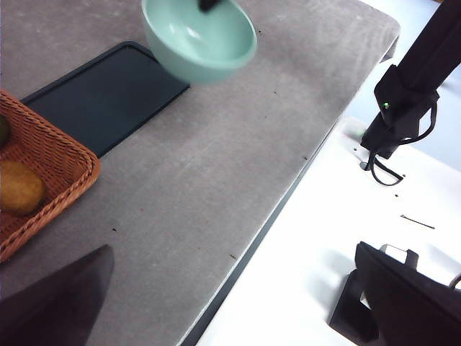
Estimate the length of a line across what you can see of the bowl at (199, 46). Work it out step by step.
Actual span ~ 14.5 cm
Edges: (148, 41), (256, 41)
Span in pixels = 256 - 148 = 108 px
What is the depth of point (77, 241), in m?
0.407
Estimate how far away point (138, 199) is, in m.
0.454
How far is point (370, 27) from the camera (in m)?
0.838
